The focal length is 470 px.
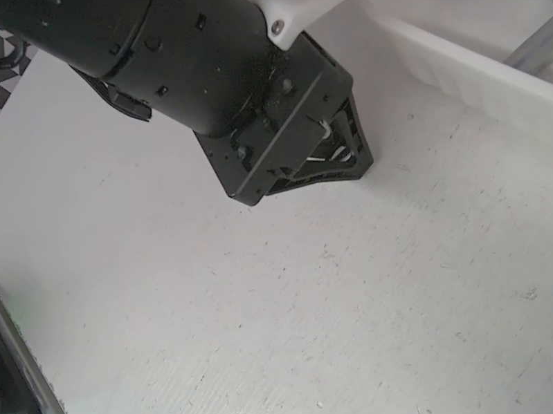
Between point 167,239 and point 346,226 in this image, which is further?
point 167,239

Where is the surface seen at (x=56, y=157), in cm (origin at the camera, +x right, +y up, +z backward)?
(-21.9, 4.4, -45.1)

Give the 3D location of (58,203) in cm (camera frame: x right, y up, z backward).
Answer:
(-20.4, 0.2, -42.1)

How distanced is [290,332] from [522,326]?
0.385 ft

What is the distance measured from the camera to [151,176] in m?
0.375

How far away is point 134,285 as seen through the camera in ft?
1.115

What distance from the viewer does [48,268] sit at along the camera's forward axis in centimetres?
39.2

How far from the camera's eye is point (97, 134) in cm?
43.2

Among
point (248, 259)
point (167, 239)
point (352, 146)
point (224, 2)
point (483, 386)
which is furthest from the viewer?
point (167, 239)

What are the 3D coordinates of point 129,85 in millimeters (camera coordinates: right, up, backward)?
(-58, 44, -182)

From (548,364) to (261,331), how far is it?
0.476ft

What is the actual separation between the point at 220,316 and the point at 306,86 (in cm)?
15.6

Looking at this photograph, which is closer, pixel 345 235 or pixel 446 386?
pixel 446 386

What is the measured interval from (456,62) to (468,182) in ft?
0.215

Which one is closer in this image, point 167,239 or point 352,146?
point 352,146

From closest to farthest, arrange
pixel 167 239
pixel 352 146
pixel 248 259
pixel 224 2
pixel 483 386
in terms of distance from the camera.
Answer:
pixel 224 2 → pixel 483 386 → pixel 352 146 → pixel 248 259 → pixel 167 239

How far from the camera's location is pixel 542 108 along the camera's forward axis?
20.4cm

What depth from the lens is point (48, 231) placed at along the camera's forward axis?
1.349ft

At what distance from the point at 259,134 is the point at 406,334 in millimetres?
122

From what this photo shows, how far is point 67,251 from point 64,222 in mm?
29

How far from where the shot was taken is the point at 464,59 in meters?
0.213

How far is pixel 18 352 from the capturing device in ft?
1.200

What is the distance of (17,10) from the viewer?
0.146 m
